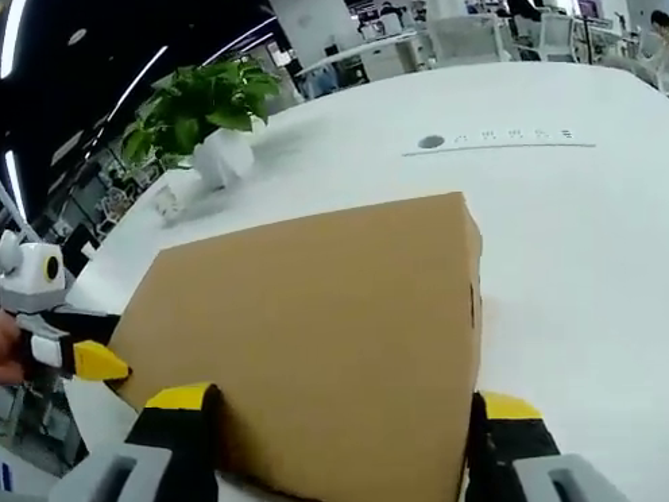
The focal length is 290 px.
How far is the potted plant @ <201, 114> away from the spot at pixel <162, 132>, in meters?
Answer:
0.099 metres.
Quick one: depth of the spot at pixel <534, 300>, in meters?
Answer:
0.168 metres.
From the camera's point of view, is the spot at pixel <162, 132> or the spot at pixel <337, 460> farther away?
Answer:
The spot at pixel <162, 132>.
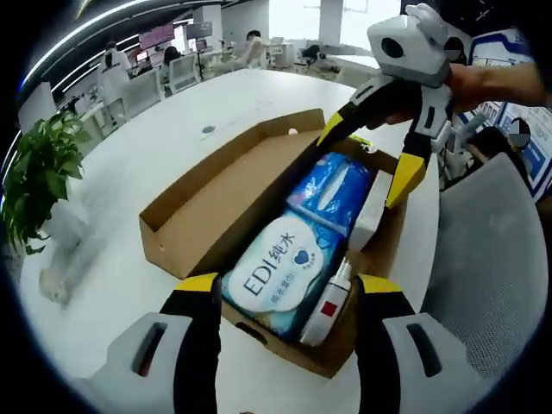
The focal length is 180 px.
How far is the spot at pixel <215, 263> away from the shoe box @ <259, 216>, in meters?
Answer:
0.073 metres.
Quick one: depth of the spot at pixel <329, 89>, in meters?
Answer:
0.677 metres.
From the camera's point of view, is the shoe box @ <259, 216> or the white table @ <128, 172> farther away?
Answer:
The white table.
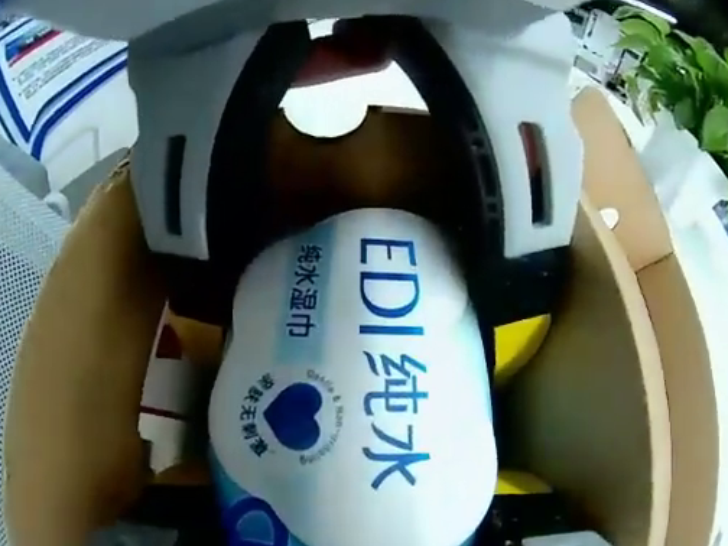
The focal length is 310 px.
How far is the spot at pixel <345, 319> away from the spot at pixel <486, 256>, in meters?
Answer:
0.041 metres.
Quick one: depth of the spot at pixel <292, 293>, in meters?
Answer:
0.084 metres.
